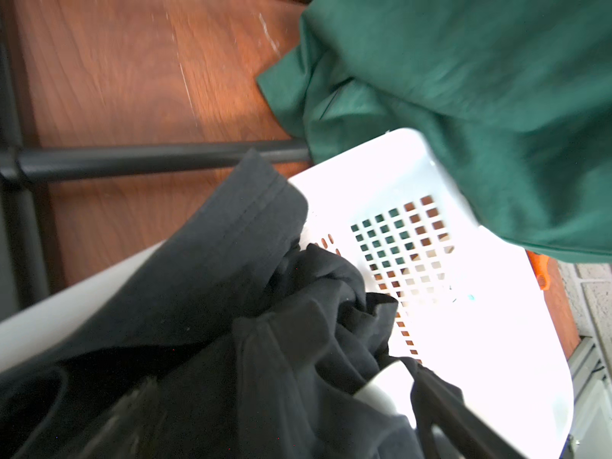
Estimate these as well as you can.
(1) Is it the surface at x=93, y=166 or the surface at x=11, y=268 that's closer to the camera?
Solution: That's the surface at x=11, y=268.
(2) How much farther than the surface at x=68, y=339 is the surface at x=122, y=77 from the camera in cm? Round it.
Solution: The gap is 13 centimetres.
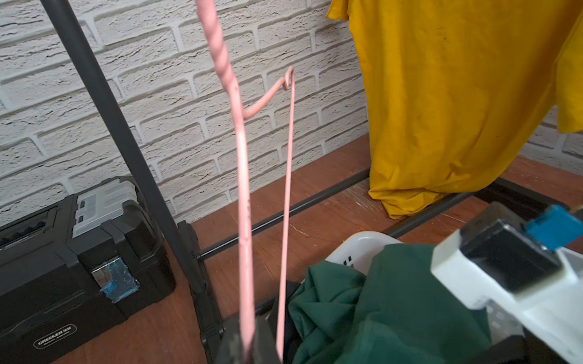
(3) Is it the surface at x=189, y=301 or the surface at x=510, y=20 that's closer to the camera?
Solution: That's the surface at x=510, y=20.
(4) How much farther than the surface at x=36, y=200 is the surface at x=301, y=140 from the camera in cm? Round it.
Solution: The gap is 29 centimetres.
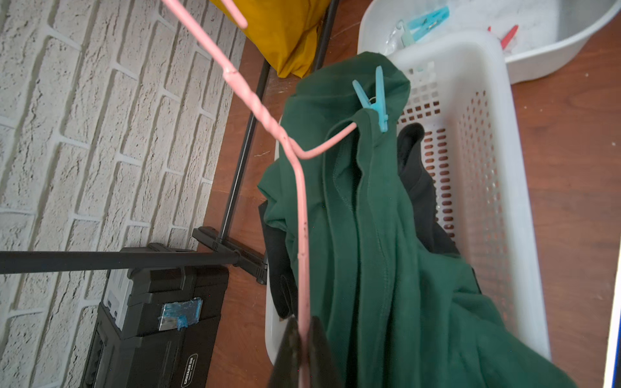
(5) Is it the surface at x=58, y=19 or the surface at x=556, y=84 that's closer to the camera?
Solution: That's the surface at x=556, y=84.
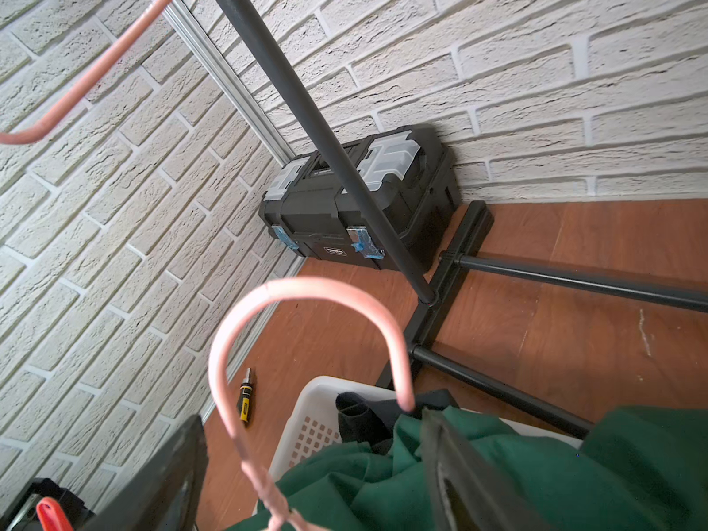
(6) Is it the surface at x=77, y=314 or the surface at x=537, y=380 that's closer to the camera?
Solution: That's the surface at x=537, y=380.
